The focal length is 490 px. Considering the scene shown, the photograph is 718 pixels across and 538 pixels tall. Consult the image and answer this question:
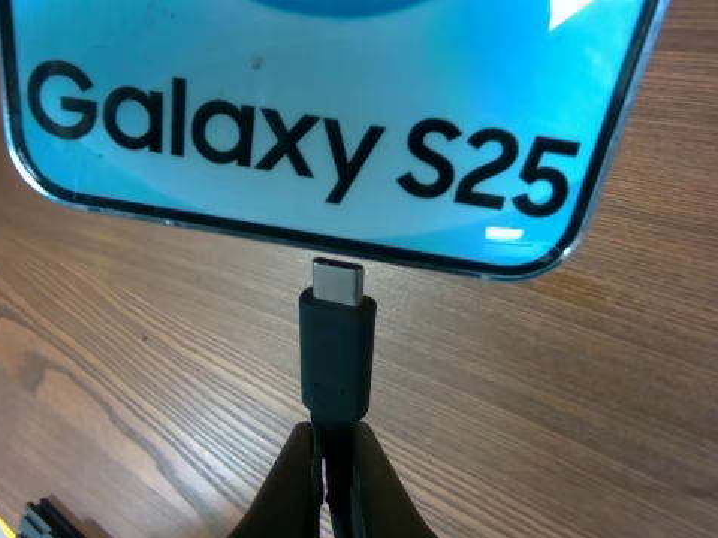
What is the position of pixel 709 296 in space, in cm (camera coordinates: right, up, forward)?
(18.7, -1.5, 26.7)

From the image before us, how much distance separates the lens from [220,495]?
1.271ft

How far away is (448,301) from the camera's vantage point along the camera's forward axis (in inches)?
12.91

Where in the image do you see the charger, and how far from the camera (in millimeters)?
(338, 351), 86 millimeters

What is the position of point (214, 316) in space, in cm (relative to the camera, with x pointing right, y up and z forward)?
(-12.5, -4.1, 41.4)

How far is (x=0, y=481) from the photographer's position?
51.9 cm

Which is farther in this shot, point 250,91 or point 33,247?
point 33,247

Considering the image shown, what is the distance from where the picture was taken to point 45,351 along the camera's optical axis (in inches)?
20.12

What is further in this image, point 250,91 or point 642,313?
point 642,313

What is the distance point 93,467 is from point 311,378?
477mm

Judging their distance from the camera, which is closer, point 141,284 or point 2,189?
point 141,284

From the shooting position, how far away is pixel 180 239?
44.4cm

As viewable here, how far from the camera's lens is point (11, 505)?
1.659 feet

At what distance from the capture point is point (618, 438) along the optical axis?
276 millimetres

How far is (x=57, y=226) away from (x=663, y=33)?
0.581 m

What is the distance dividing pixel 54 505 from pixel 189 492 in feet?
0.621

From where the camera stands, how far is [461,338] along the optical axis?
1.053ft

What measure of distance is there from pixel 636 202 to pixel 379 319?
0.174 metres
